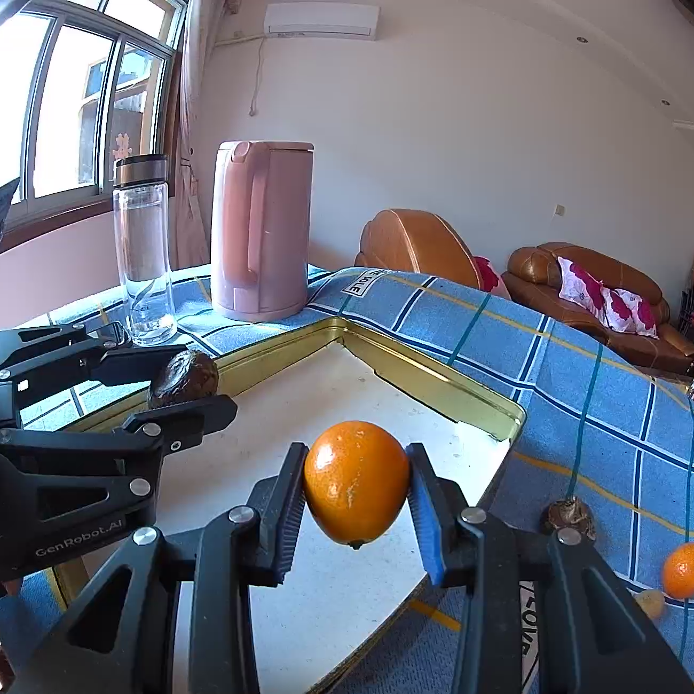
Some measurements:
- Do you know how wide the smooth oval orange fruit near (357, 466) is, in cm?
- 3.4 centimeters.
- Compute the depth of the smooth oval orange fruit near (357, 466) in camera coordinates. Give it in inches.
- 3.7 inches.
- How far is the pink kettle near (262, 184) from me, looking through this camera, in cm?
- 30.1 centimeters.
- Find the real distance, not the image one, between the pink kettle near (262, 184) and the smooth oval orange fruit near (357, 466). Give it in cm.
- 32.1 centimeters.
